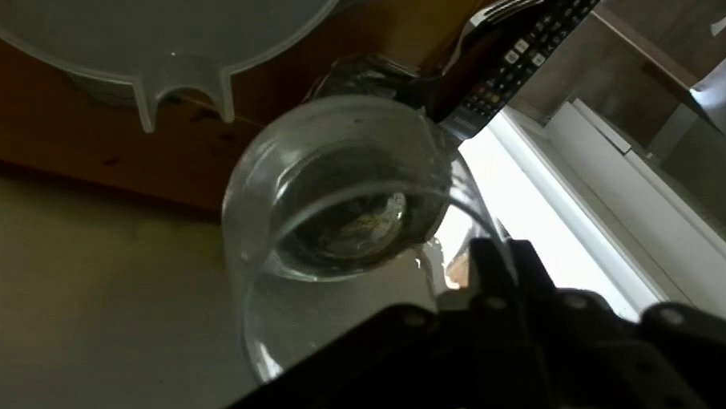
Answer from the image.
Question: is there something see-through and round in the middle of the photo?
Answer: yes, there is

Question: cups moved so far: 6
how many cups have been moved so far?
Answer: 6 cups

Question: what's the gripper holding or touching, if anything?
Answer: looks like a clear glass or cup

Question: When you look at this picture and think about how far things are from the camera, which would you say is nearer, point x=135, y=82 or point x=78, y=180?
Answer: point x=135, y=82

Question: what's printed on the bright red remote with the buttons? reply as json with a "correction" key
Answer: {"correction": "the remote isn't bright red, it's black, and the print on its buttons is too blurry to read"}

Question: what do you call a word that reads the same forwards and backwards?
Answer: a palindrome

